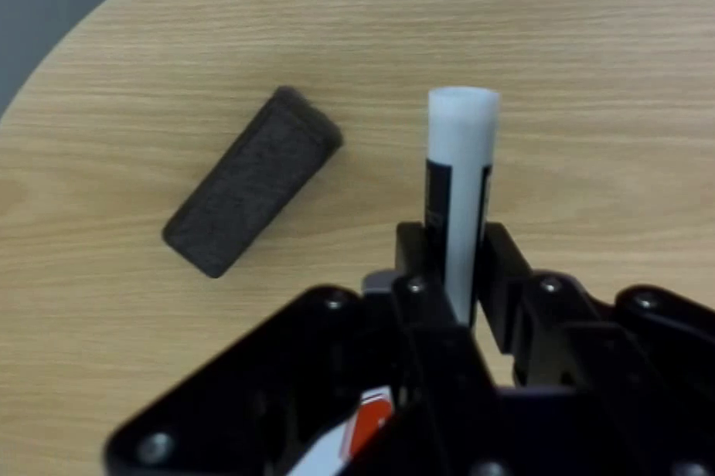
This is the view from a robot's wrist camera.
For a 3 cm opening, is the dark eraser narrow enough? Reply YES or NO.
NO.
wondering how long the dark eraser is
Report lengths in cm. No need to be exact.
13 cm.
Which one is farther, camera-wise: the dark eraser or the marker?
The dark eraser.
